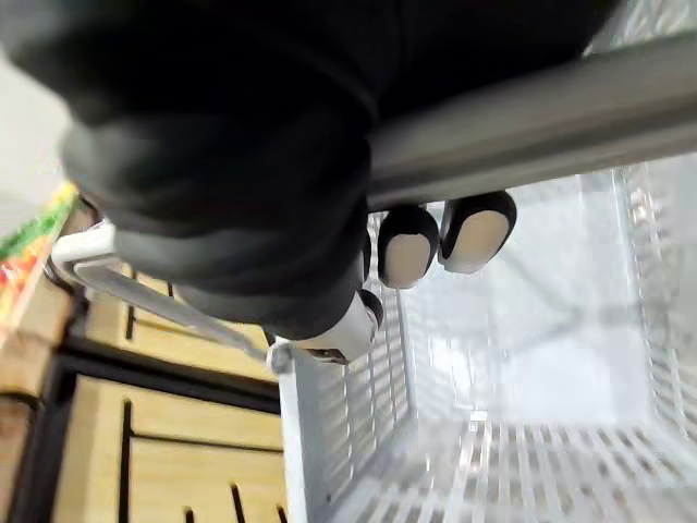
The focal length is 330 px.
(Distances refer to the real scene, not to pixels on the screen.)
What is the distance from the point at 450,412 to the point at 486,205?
301mm

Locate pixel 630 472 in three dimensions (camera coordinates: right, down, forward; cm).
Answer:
(19.6, 13.3, 21.8)

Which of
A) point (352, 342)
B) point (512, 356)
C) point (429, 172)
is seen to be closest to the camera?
point (429, 172)

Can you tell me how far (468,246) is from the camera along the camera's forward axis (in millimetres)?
96

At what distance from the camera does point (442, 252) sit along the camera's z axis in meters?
0.104

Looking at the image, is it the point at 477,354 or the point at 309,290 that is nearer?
the point at 309,290

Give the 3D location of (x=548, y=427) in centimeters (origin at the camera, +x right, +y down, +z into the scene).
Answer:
(18.1, 13.3, 28.5)

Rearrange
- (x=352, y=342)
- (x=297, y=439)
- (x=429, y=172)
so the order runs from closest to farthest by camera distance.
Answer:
(x=429, y=172), (x=352, y=342), (x=297, y=439)

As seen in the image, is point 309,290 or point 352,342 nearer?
point 309,290

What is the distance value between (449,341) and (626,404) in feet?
0.480

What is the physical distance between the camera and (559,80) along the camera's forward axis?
0.055 m

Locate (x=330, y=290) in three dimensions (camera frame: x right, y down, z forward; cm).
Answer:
(-0.2, 0.3, 7.1)

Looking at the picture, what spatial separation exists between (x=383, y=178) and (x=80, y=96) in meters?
0.049

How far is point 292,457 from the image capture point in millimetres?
201

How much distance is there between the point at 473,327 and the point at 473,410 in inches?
3.18

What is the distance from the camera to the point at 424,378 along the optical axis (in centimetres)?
34.4

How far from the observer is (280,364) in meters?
0.195

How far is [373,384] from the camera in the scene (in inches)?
11.07

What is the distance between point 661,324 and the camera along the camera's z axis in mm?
238

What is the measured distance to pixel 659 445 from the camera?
0.755ft

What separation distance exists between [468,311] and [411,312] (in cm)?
5.7

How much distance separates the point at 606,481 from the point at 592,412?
0.226 feet

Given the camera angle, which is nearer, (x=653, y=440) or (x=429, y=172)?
(x=429, y=172)
